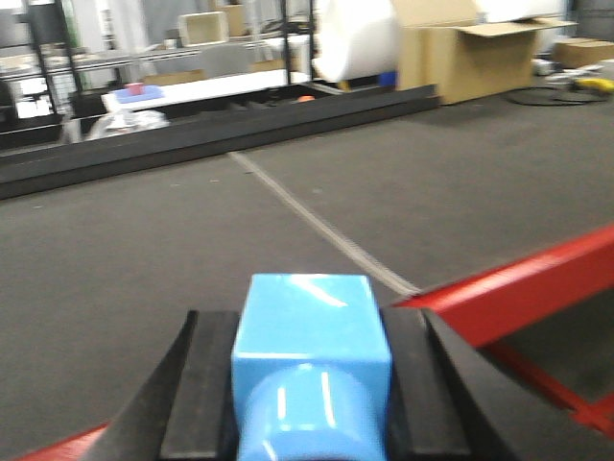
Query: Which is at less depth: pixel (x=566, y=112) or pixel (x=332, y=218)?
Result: Pixel (x=332, y=218)
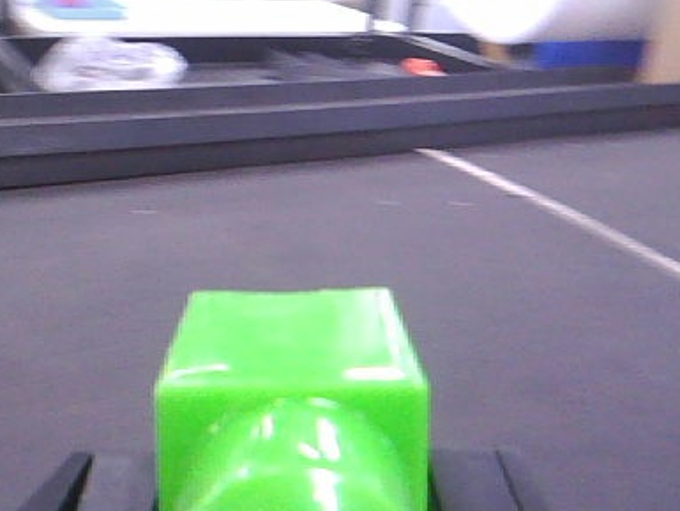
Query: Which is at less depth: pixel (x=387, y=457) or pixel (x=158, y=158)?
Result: Pixel (x=387, y=457)
